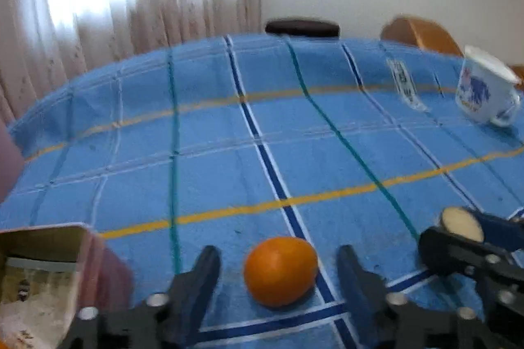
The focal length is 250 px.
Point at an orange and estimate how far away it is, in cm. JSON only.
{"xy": [281, 271], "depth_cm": 11.0}
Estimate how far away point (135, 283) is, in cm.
12.7
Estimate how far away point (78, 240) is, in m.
0.108
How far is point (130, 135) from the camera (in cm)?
23.5
